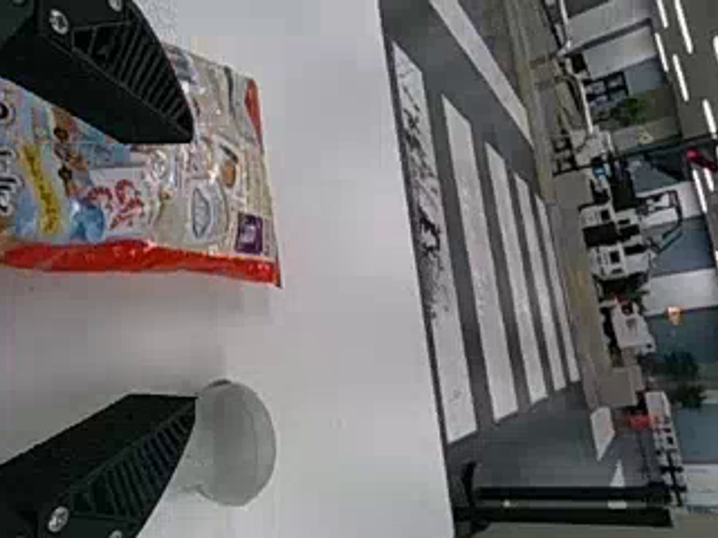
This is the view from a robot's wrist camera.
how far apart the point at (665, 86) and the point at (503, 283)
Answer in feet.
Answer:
40.4
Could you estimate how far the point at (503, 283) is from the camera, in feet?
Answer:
12.5
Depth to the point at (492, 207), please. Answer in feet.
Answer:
13.0
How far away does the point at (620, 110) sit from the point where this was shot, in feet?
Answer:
43.3
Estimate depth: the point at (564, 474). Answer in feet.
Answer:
13.8
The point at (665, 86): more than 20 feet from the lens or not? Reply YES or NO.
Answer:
YES
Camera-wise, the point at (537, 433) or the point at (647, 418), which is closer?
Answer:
point at (537, 433)
